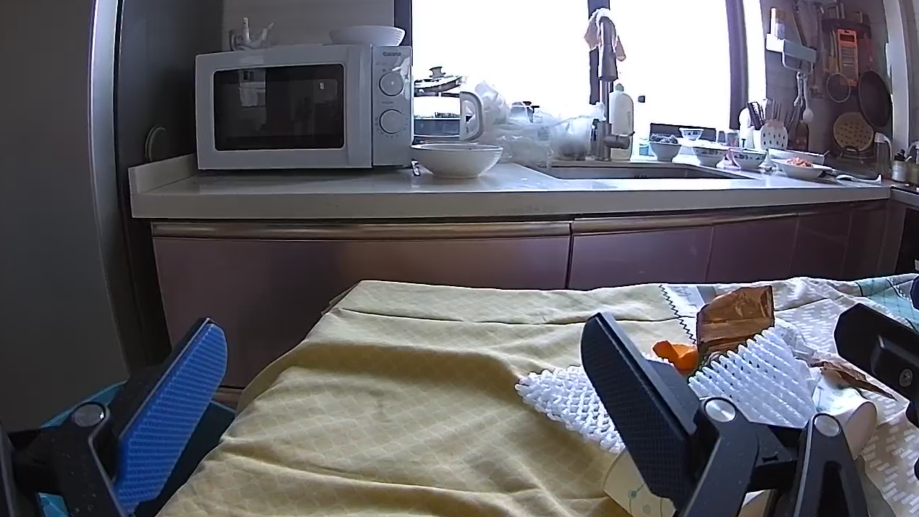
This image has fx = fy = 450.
Width of the microwave at pixel 291,104 greater than 44 centimetres? (Y/N) -> N.
What is the distance between the microwave at pixel 291,104 and the tall fridge at pixel 52,10, measured point to point? Round it. Write numbers in words. -> Fifty centimetres.
Estimate the distance from the camera to the tall fridge at pixel 52,10. Round it. Write numbers in words. -> Fifty centimetres.
In terms of distance to the camera, which is greater: the microwave at pixel 291,104 or the yellow cloth at pixel 383,503? -> The microwave.
